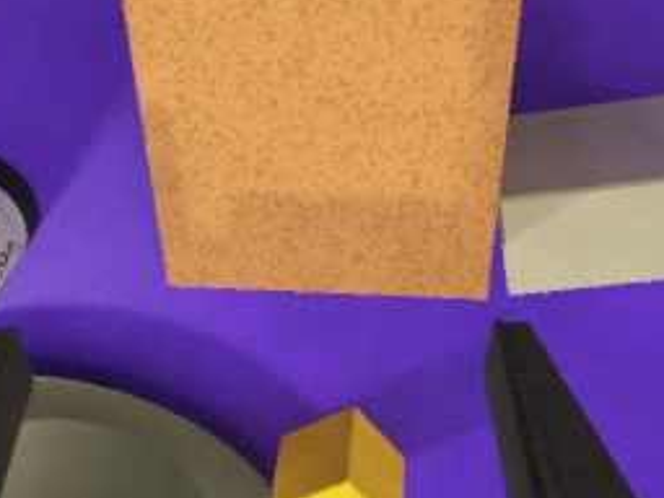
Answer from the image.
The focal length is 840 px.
(1) Estimate the distance between the camera and point [533, 118].
Solution: ~31.2 cm
(2) Estimate the distance between the camera and the box @ [325, 81].
Solution: ~23.0 cm
(3) Estimate the distance between the camera and point [509, 60].
Solution: ~22.2 cm
(4) Estimate the distance between the camera and point [351, 442].
Solution: ~40.5 cm
(5) Estimate the distance between the camera and point [177, 68].
Solution: ~23.2 cm
(6) Estimate the distance between the camera and point [634, 9].
Solution: ~28.7 cm
(7) What's the length of the vector from point [351, 442] to the box @ [325, 81]?
Solution: ~22.2 cm
(8) What is the true 3D distance from point [509, 60] to point [533, 118]?
Solution: ~9.4 cm
